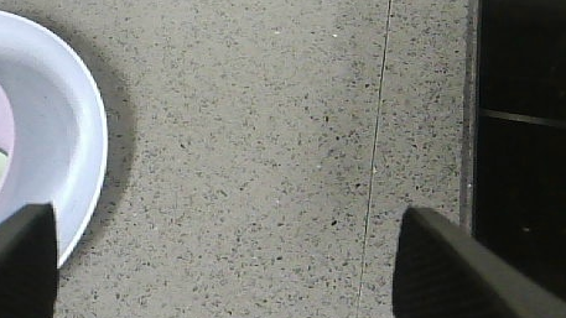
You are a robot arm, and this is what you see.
[request] Give the distance from the end effector fingertips to the black stovetop at x=548, y=79. Answer in centimetres. Format: JSON
[reply] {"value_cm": 35.5}
